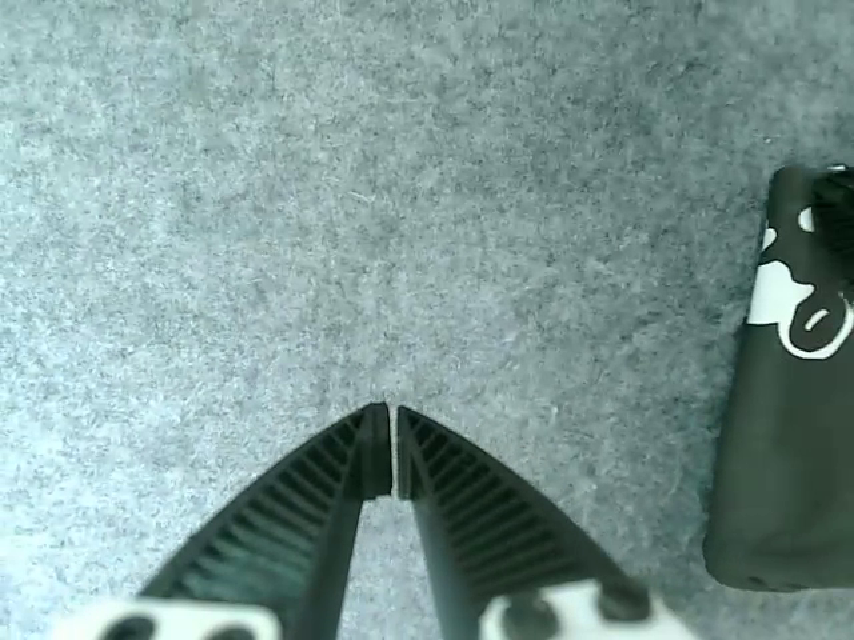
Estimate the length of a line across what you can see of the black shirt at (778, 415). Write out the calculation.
True size ≈ 16.3 cm
Edges: (778, 170), (778, 591)
Apparent size = 591 − 170 = 421 px
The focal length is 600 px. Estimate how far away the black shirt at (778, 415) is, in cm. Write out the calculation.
Depth = focal length × true size / apparent size = 600 × 16.3 / 421 = 23.2 cm
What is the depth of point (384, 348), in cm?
23.1
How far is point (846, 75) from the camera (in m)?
0.21
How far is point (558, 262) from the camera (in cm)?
22.3
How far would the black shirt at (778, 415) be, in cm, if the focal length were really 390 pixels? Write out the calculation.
Depth = focal length × true size / apparent size = 390 × 16.3 / 421 = 15.1 cm
